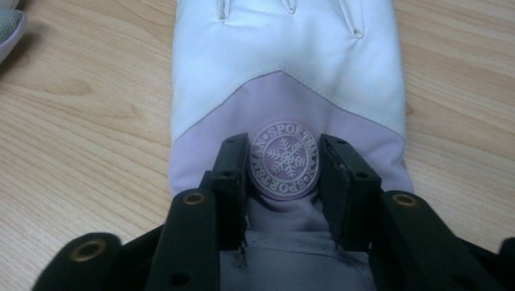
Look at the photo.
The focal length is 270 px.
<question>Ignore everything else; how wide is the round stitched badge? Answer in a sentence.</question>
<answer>For the round stitched badge, the width is 0.025 meters.</answer>
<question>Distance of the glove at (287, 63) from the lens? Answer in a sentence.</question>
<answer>The distance from the camera to the glove at (287, 63) comes out to 0.113 meters.</answer>
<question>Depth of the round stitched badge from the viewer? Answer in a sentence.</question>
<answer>The depth of the round stitched badge is 0.095 meters.</answer>
